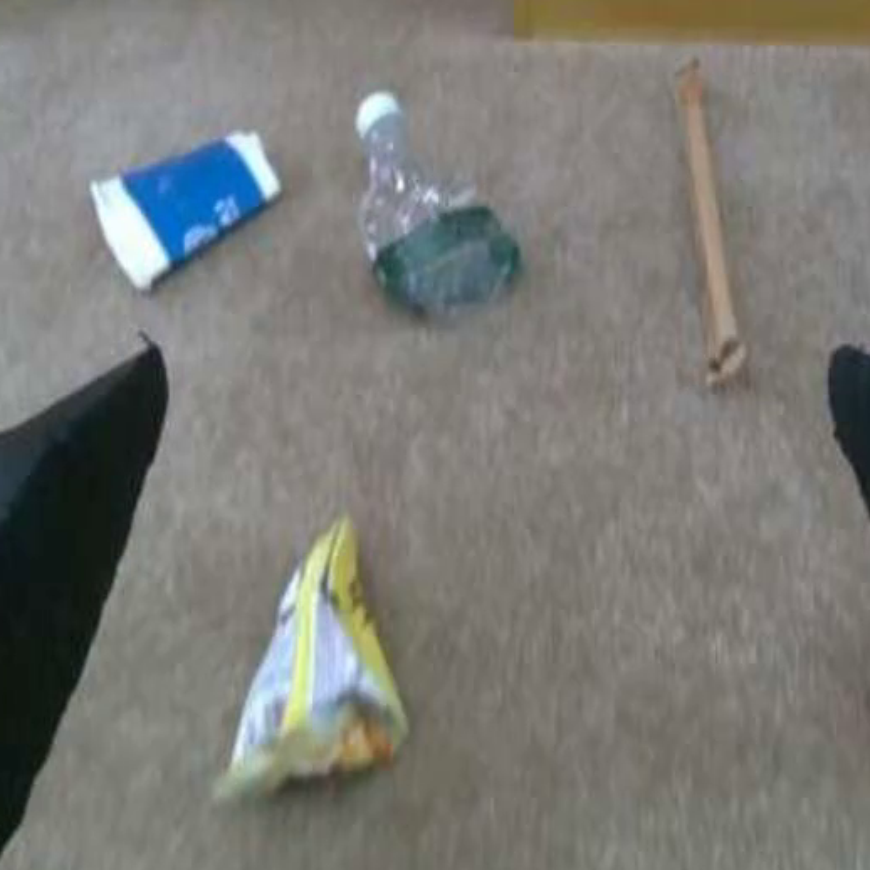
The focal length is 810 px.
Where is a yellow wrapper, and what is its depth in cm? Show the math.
Position in the image: (324, 711)
Endpoints: (266, 652), (398, 696)
Apparent size = √((398 - 266)² + (696 - 652)²) = 139 px
Physical size ≈ 5.7 cm
Distance = focal length · physical size / apparent size = 810 · 5.7 / 139 = 33.2 cm
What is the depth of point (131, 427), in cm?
11.1
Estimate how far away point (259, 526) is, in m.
0.41
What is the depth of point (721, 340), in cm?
42.3
